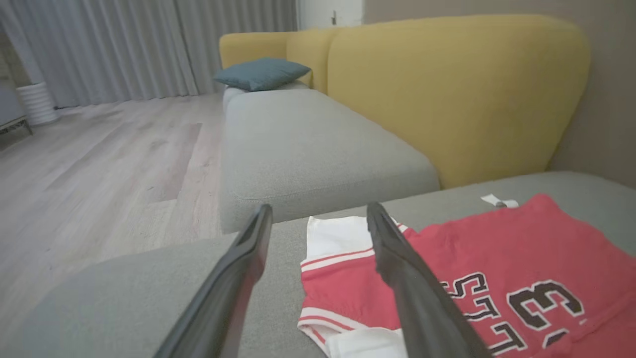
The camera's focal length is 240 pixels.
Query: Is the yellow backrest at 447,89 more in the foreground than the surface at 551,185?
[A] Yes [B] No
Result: [B] No
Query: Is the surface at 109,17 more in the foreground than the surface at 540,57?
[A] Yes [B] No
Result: [B] No
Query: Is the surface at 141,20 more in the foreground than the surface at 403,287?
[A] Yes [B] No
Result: [B] No
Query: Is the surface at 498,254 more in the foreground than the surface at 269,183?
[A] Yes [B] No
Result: [A] Yes
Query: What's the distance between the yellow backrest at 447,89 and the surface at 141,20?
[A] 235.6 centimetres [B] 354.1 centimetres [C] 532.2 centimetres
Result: [B] 354.1 centimetres
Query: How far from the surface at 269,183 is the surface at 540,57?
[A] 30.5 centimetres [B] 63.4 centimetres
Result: [B] 63.4 centimetres
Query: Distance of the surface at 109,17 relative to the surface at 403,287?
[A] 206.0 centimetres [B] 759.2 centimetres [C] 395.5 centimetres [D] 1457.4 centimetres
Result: [C] 395.5 centimetres
